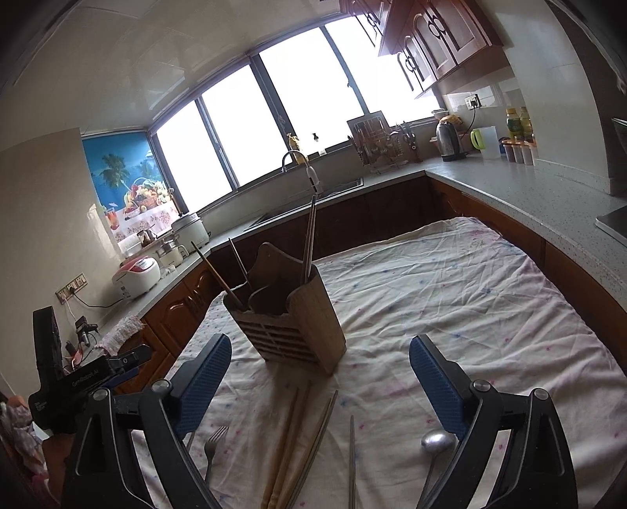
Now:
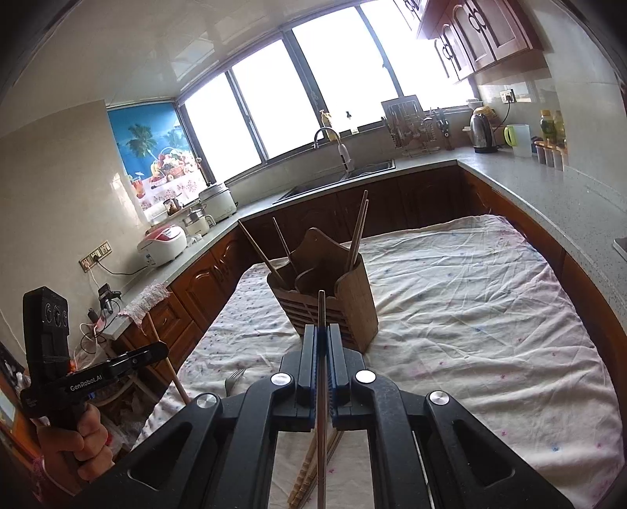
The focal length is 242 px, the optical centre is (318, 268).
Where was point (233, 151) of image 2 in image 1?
[205, 180]
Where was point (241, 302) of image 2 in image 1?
[209, 330]
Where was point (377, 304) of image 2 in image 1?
[344, 321]
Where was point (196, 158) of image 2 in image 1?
[168, 188]
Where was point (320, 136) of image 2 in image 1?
[288, 160]
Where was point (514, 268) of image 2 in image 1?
[491, 266]
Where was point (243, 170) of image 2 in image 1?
[214, 199]
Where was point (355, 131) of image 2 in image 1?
[322, 153]
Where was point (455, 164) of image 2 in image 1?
[423, 175]
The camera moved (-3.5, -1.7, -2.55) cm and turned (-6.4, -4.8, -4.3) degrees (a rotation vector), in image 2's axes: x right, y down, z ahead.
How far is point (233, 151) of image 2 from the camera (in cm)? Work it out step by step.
In image 1: (205, 180)
Lens distortion: too large to triangulate
Depth ≈ 209.3 cm
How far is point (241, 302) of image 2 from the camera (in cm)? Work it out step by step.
In image 1: (209, 330)
Lens distortion: too large to triangulate
Depth ≈ 64.3 cm
